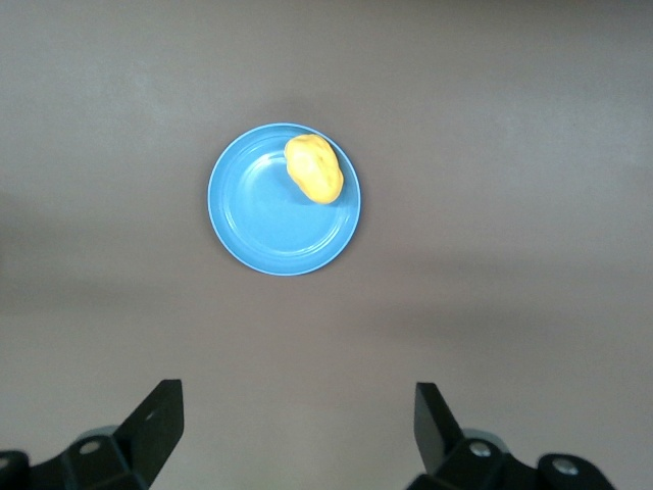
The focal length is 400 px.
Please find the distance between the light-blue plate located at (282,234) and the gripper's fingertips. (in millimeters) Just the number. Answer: 387
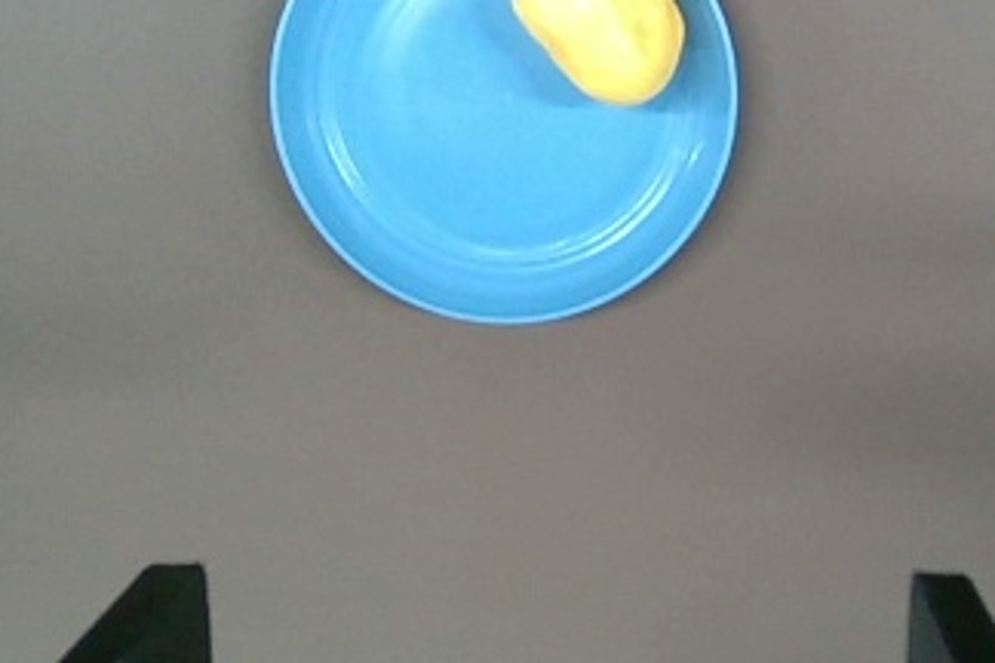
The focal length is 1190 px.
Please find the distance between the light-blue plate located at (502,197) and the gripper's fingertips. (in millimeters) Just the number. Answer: 374
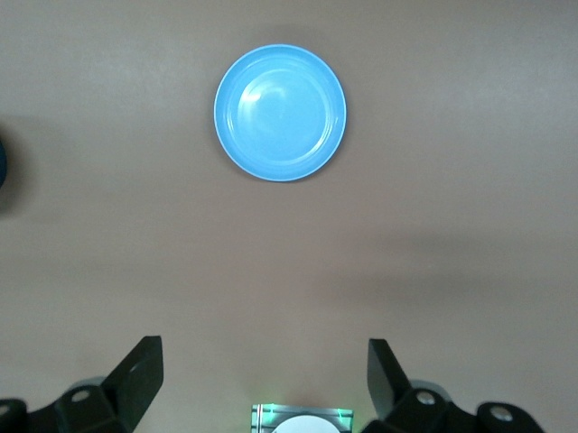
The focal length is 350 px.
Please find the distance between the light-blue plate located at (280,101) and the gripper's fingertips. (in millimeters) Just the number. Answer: 442
